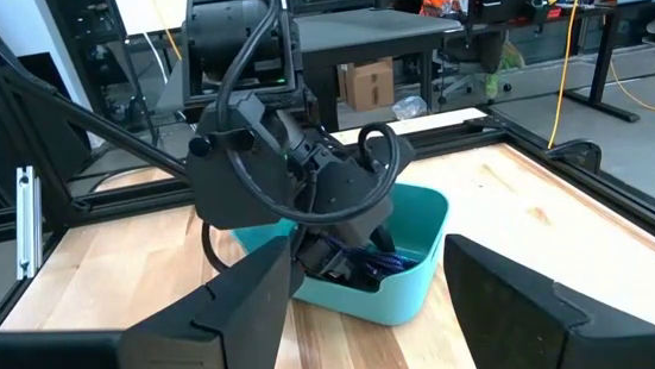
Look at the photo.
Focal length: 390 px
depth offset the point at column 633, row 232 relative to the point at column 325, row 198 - 7.3 inches
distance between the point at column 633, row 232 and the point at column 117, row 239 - 25.6 inches
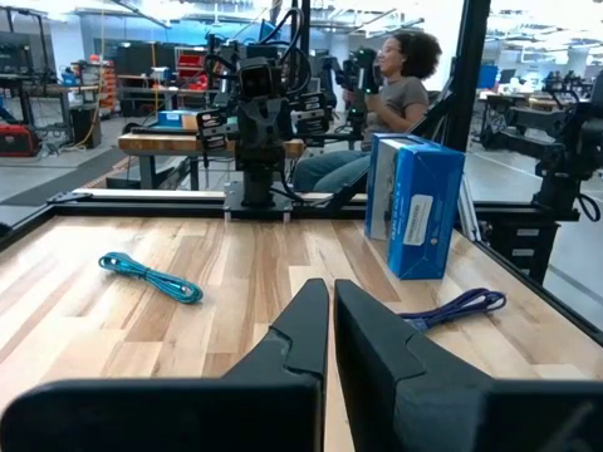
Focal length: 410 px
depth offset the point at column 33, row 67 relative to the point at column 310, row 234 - 155.4 inches
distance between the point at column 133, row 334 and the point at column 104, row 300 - 3.3 inches
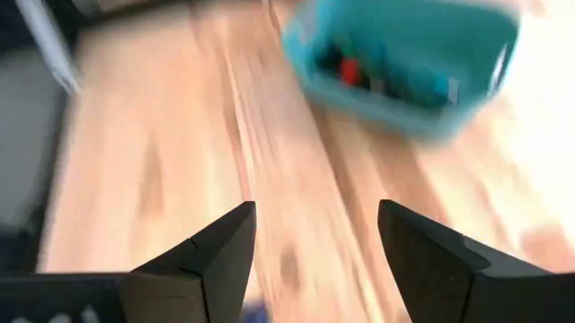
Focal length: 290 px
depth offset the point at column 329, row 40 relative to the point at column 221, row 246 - 11.3 inches
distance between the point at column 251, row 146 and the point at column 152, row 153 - 4.8 inches
